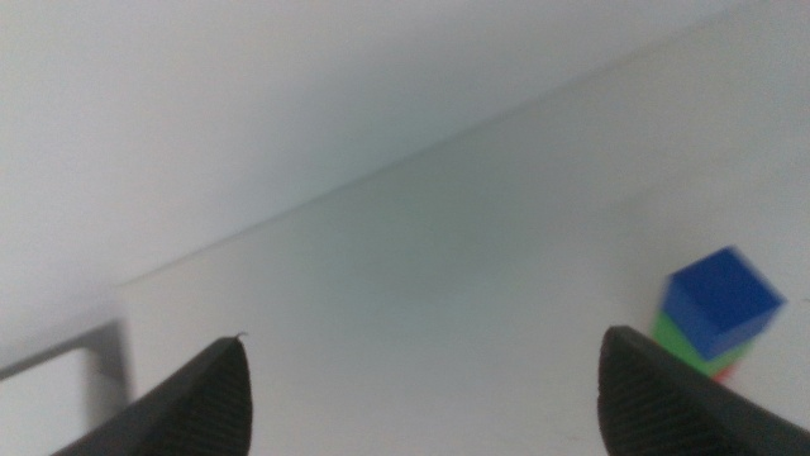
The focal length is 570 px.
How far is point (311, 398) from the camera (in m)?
0.554
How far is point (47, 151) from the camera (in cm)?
49.6
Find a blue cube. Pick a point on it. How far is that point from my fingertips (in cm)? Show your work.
Where the fingertips would meet: pixel (423, 377), depth ≈ 11.9 cm
Blue cube: pixel (720, 302), depth ≈ 36.4 cm
Forward = object depth − fingertip depth = 36.4 − 11.9 = 24.5 cm
Right of the fingertips ≈ 19.6 cm
Down from the fingertips ≈ 1.5 cm
Total distance = √(forward² + right² + down²) = √(24.5² + 19.6² + 1.5²) = 31.4 cm
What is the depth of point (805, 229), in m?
0.532
